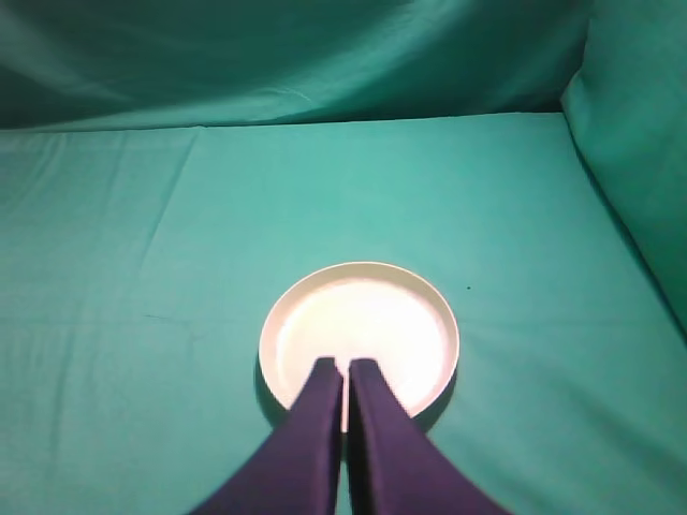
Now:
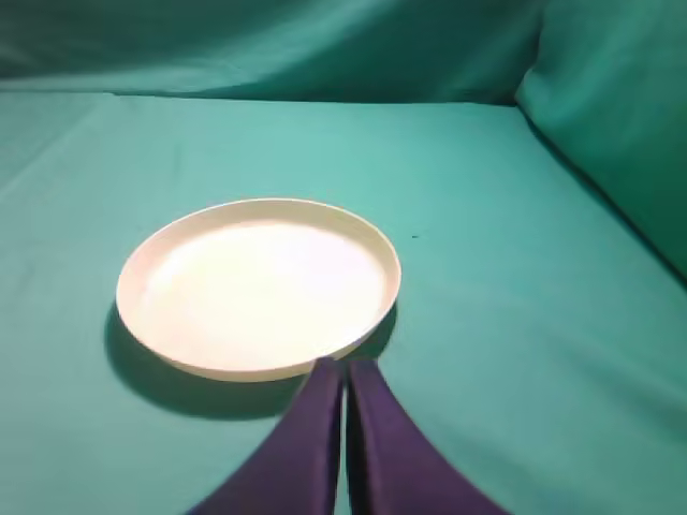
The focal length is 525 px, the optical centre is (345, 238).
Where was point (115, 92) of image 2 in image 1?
[204, 125]
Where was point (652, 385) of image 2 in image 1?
[641, 431]
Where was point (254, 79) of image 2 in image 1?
[321, 103]
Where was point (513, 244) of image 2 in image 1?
[549, 291]
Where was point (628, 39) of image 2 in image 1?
[655, 107]
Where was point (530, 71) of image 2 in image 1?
[576, 76]
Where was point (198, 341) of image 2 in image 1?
hidden
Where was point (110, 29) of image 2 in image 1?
[193, 72]
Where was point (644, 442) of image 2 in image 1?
[628, 478]
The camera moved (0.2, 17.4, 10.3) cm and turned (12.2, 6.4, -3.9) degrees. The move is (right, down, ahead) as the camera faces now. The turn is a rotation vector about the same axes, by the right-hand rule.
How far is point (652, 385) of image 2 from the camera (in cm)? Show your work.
In image 1: (641, 431)
Lens distortion: small
With the camera's turn undone = (641, 431) rotated by (-12.2, -6.4, 3.9) degrees = (577, 575)
Parallax in y = 575 - 385 = 190 px
Pixels from centre = 575 - 238 = 337 px
Depth = (focal length · move down - pixels from centre · move ahead) / parallax = (525 · 17.4 - 337 · 10.3) / 190 = (9135 - 3471.1) / 190 = 5663.9 / 190 = 29.8 cm
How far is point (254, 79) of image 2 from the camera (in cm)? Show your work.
In image 1: (321, 103)
Lens distortion: small
With the camera's turn undone = (321, 103) rotated by (-12.2, -6.4, 3.9) degrees = (269, 214)
Parallax in y = 214 - 79 = 135 px
Pixels from centre = 214 - 238 = -24 px
Depth = (focal length · move down - pixels from centre · move ahead) / parallax = (525 · 17.4 - (-24) · 10.3) / 135 = (9135 - (-247.2)) / 135 = 9382.2 / 135 = 69.5 cm
